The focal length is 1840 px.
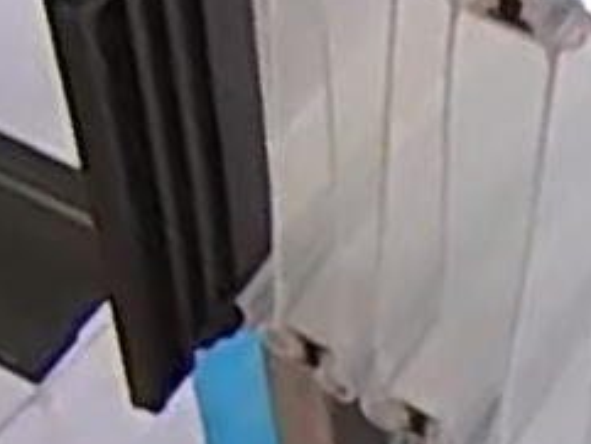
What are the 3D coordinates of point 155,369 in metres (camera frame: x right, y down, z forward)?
(-0.015, 0.016, 0.205)

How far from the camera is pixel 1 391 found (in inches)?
57.28

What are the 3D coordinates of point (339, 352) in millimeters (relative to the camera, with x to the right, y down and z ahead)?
(5, 15, 211)

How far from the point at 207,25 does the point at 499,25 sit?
4.4 cm

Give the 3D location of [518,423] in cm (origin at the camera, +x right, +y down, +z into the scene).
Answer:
(2.4, 2.1, 19.5)

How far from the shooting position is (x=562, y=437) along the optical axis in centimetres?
19.2

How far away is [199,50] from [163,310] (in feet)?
0.099

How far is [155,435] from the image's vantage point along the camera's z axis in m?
1.421

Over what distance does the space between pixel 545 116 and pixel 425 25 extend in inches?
0.51

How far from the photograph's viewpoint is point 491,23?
0.493 feet

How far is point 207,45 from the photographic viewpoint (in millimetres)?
187

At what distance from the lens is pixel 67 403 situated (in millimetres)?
1450

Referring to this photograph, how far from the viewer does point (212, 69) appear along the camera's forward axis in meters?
0.191

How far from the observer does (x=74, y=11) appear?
159 mm

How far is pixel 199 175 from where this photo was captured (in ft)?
0.646
